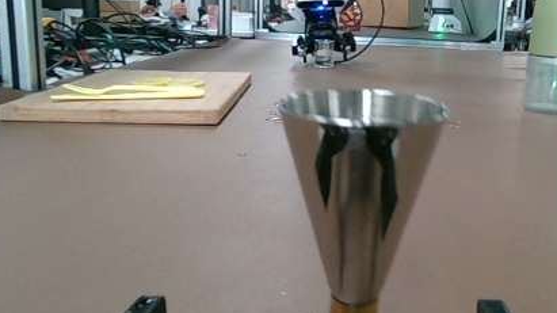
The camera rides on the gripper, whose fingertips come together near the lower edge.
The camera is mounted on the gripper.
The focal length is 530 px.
**How should the jaws travel relative to themselves to get to the metal jigger? Roughly is fine.**
It's 12mm right, 57mm up and 31mm back.

